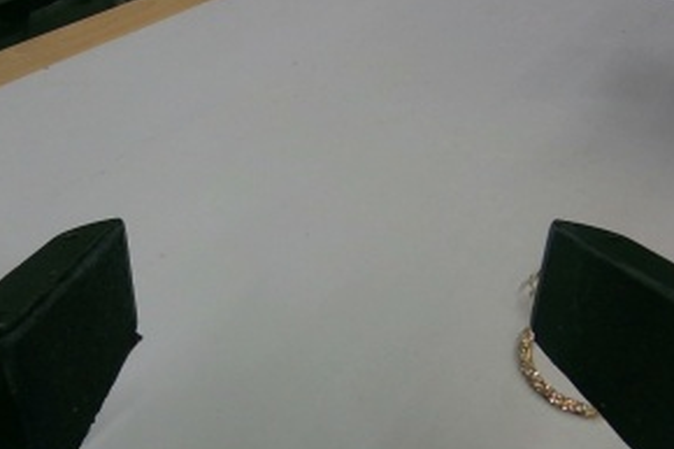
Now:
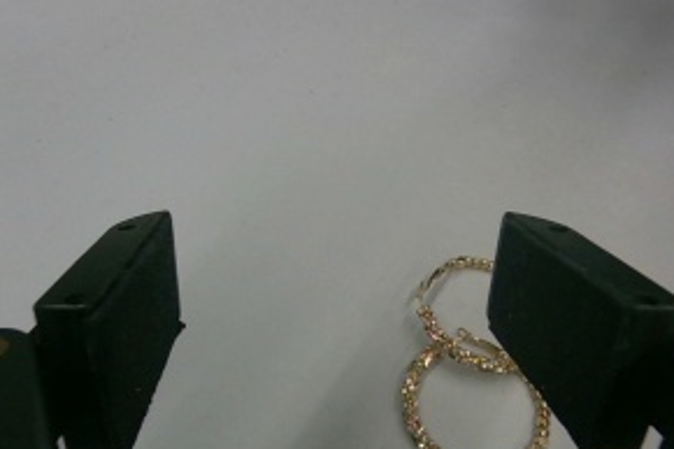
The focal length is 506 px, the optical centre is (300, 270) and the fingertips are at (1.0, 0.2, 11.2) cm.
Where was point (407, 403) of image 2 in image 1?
[524, 353]
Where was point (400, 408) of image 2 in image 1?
[518, 356]
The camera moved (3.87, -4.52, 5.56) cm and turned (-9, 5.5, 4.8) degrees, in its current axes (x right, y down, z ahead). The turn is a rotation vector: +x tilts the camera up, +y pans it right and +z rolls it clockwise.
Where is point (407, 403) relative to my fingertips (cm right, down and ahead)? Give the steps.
Same point in image 1: (524, 353)
Lens distortion: small
Without the rotation = (524, 353) rotated by (9, -5.5, -4.8) degrees = (469, 255)
Disparity in y = 255 - 403 = -148 px
Pixels from centre = 255 - 270 = -15 px
Depth = (focal length * move down - pixels from centre * move ahead) / disparity = (506 * (-4.52) - (-15) * 5.56) / (-148) = (-2287.12 - (-83.4)) / (-148) = -2203.72 / (-148) = 14.9 cm
Right of the camera = (x - centre x) * depth / focal length = (407 - 300) * 14.9 / 506 = 3.2 cm
Down from the camera = (y - centre y) * depth / focal length = (403 - 270) * 14.9 / 506 = 3.9 cm
Offset = (right, down, depth) - fingertips = (3.2, 3.9, 14.9) - (1.0, 0.2, 11.2) = (2.2, 3.7, 3.7) cm
If I closed now, would that point be between the fingertips? no
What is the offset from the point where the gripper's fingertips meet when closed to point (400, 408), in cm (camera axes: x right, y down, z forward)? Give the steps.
Same point in image 1: (518, 356)
Lens distortion: small
Without the rotation = (518, 356) rotated by (9, -5.5, -4.8) degrees = (463, 259)
Disparity in y = 259 - 408 = -149 px
Pixels from centre = 259 - 270 = -11 px
Depth = (focal length * move down - pixels from centre * move ahead) / disparity = (506 * (-4.52) - (-11) * 5.56) / (-149) = (-2287.12 - (-61.16)) / (-149) = -2225.96 / (-149) = 14.9 cm
Right of the camera = (x - centre x) * depth / focal length = (400 - 300) * 14.9 / 506 = 2.9 cm
Down from the camera = (y - centre y) * depth / focal length = (408 - 270) * 14.9 / 506 = 4.1 cm
Offset = (right, down, depth) - fingertips = (2.9, 4.1, 14.9) - (1.0, 0.2, 11.2) = (1.9, 3.9, 3.7) cm
If I closed now, would that point be between the fingertips? no
